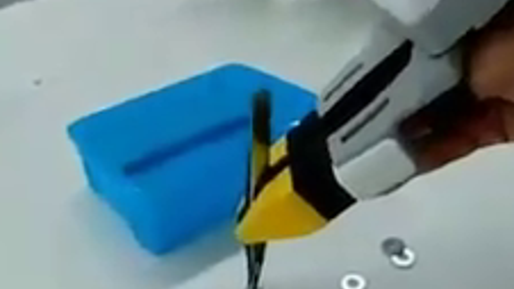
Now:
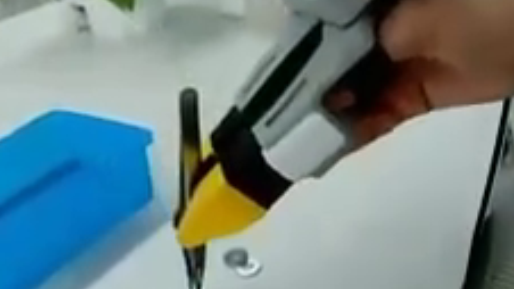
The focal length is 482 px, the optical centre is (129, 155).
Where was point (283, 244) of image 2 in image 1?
[438, 243]
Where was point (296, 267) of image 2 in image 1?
[447, 269]
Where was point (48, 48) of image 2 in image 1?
out of view
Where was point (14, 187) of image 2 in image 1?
[184, 132]
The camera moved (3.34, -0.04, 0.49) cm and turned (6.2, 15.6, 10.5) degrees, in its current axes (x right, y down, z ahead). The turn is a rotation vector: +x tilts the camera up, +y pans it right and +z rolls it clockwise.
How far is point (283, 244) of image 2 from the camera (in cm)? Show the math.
Match in image 1: (438, 243)
Lens distortion: too large to triangulate
Estimated depth ≈ 29.7 cm
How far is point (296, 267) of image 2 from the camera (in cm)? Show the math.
Match in image 1: (447, 269)
Lens distortion: too large to triangulate
Estimated depth ≈ 27.6 cm
